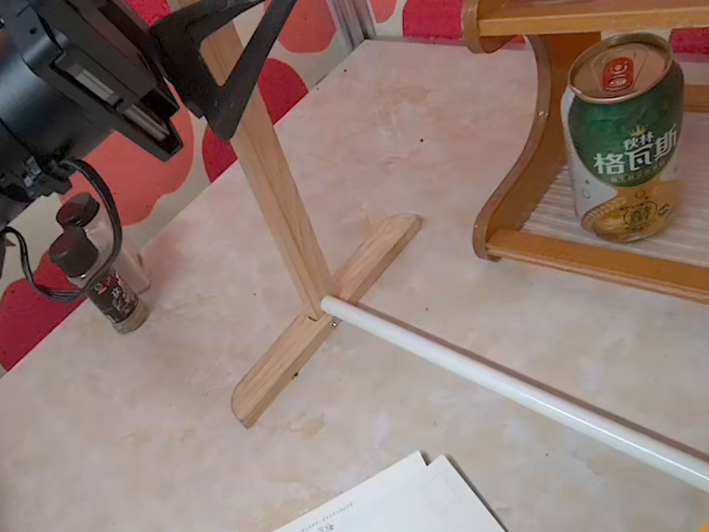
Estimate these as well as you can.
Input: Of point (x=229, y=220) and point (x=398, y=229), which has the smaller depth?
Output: point (x=398, y=229)
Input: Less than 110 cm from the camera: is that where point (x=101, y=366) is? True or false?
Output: true
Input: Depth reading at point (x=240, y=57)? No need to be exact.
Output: 30 cm
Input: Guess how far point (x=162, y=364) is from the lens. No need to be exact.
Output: 55 cm
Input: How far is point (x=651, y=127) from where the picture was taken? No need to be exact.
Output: 39 cm
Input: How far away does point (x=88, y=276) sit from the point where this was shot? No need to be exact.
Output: 56 cm
